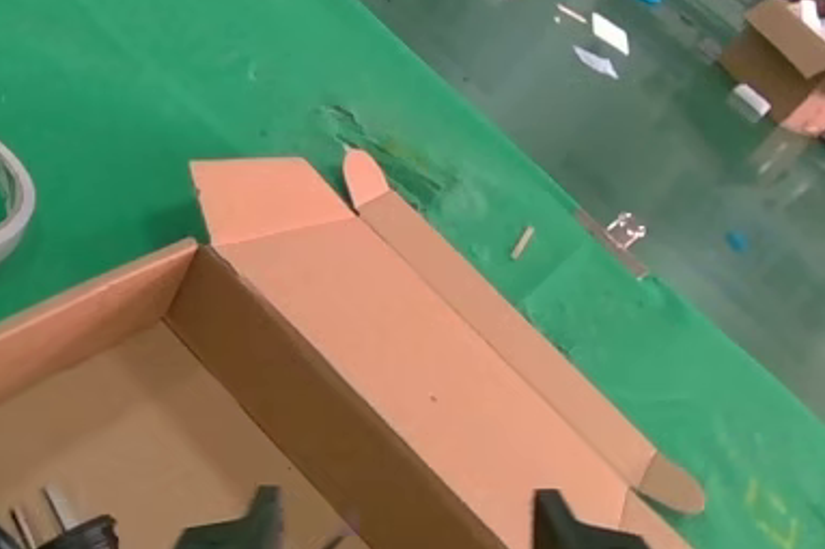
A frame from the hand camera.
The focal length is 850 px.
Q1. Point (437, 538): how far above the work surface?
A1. about 3.1 centimetres

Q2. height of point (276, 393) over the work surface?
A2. about 2.2 centimetres

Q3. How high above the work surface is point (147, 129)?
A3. about 0.0 centimetres

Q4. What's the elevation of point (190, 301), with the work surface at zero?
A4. about 2.4 centimetres

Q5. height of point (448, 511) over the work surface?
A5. about 4.4 centimetres

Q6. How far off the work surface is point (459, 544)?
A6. about 3.7 centimetres

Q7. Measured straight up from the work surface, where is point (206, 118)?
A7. about 0.0 centimetres

